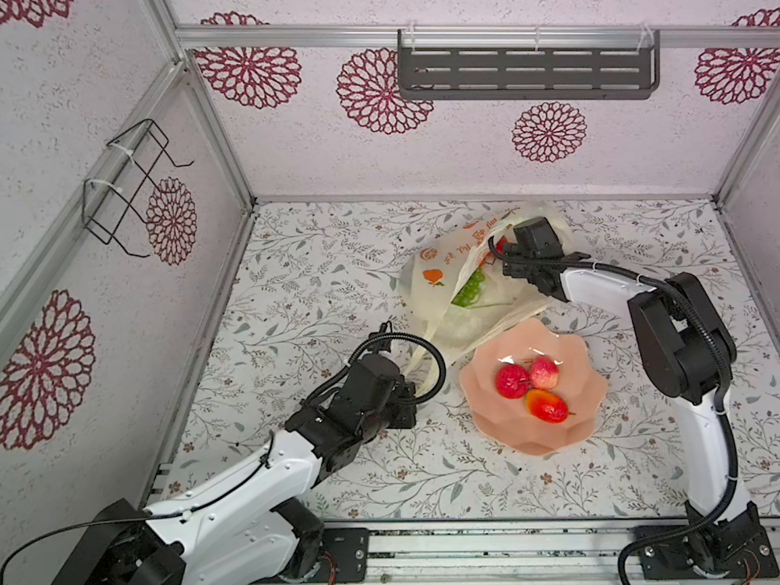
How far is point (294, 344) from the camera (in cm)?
98.5
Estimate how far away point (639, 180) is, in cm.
126.8
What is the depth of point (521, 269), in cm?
98.0
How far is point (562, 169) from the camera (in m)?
1.238
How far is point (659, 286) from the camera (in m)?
0.626
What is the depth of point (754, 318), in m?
1.029
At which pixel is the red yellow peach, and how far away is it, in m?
(546, 373), 0.885 m
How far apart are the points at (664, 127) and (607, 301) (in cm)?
61.4
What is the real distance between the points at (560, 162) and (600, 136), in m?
0.113
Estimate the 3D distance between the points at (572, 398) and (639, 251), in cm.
41.4
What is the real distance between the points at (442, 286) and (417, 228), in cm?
27.4
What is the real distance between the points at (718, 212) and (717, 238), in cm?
12.3
